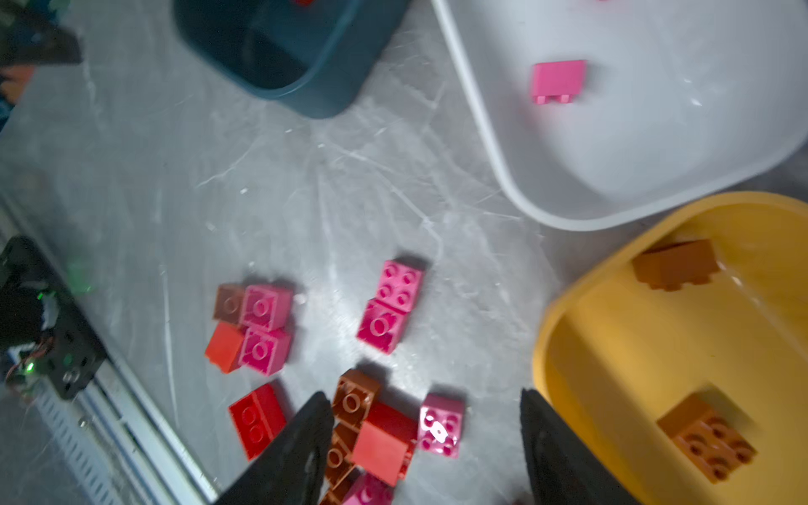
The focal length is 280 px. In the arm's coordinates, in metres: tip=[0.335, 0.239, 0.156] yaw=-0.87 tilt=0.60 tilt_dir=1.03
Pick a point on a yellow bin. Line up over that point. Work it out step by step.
Yellow bin: pixel (632, 346)
Where the gripper would land: (457, 330)
Gap right in the image ≈ 0.124 m
Gap up in the image ≈ -0.005 m
Image right, in the arm's axes = (cos(yaw), sin(yaw)) = (cos(-0.87), sin(-0.87)) = (0.645, -0.764)
Image up, in the arm's axes = (-sin(yaw), cos(yaw)) = (0.764, 0.645)
Move = gap right × image right + gap up × image up = 0.124 × (0.645, -0.764) + (-0.005) × (0.764, 0.645) = (0.076, -0.098) m
Goal = tip + move = (0.335, 0.239) + (0.076, -0.098) = (0.411, 0.141) m
Distance to move = √(0.076² + (-0.098)²) = 0.124 m
Already lined up (within 0.02 m)? 0.124 ≥ 0.02, so no
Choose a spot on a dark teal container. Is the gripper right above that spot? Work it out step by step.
Dark teal container: pixel (296, 53)
Where the gripper would land: (457, 330)
Gap right in the image ≈ -0.156 m
Gap up in the image ≈ 0.245 m
Image right, in the arm's axes = (cos(yaw), sin(yaw)) = (cos(-0.87), sin(-0.87)) = (0.645, -0.764)
Image up, in the arm's axes = (-sin(yaw), cos(yaw)) = (0.764, 0.645)
Move = gap right × image right + gap up × image up = -0.156 × (0.645, -0.764) + 0.245 × (0.764, 0.645) = (0.087, 0.277) m
Goal = tip + move = (0.335, 0.239) + (0.087, 0.277) = (0.422, 0.516) m
Distance to move = √(0.087² + 0.277²) = 0.290 m
Lined up (within 0.02 m)? 0.290 ≥ 0.02, so no
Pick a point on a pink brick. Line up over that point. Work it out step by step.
Pink brick: pixel (442, 413)
Where the gripper would land: (457, 330)
Gap right in the image ≈ -0.012 m
Gap up in the image ≈ -0.056 m
Image right, in the arm's axes = (cos(yaw), sin(yaw)) = (cos(-0.87), sin(-0.87)) = (0.645, -0.764)
Image up, in the arm's axes = (-sin(yaw), cos(yaw)) = (0.764, 0.645)
Move = gap right × image right + gap up × image up = -0.012 × (0.645, -0.764) + (-0.056) × (0.764, 0.645) = (-0.051, -0.027) m
Goal = tip + move = (0.335, 0.239) + (-0.051, -0.027) = (0.284, 0.212) m
Distance to move = √((-0.051)² + (-0.027)²) = 0.058 m
Already lined up (within 0.02 m)? 0.058 ≥ 0.02, so no
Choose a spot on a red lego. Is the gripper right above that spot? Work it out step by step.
Red lego: pixel (256, 414)
Where the gripper would land: (457, 330)
Gap right in the image ≈ -0.178 m
Gap up in the image ≈ -0.074 m
Image right, in the arm's axes = (cos(yaw), sin(yaw)) = (cos(-0.87), sin(-0.87)) = (0.645, -0.764)
Image up, in the arm's axes = (-sin(yaw), cos(yaw)) = (0.764, 0.645)
Move = gap right × image right + gap up × image up = -0.178 × (0.645, -0.764) + (-0.074) × (0.764, 0.645) = (-0.171, 0.088) m
Goal = tip + move = (0.335, 0.239) + (-0.171, 0.088) = (0.164, 0.327) m
Distance to move = √((-0.171)² + 0.088²) = 0.192 m
Lined up (within 0.02 m)? 0.192 ≥ 0.02, so no
